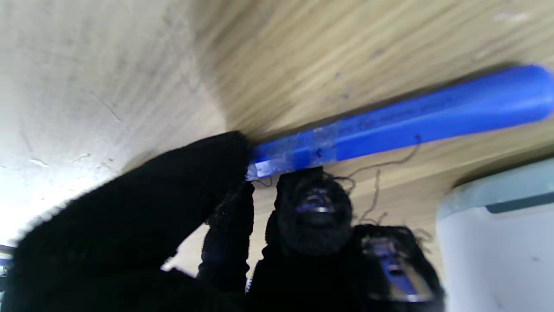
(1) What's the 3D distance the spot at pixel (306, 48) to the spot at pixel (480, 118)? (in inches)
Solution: 1.9 in
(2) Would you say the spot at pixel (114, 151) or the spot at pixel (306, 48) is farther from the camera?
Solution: The spot at pixel (114, 151)
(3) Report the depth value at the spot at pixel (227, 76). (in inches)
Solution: 2.8 in
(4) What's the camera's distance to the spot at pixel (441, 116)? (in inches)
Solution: 2.5 in
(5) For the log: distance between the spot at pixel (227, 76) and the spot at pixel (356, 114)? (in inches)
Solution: 1.7 in
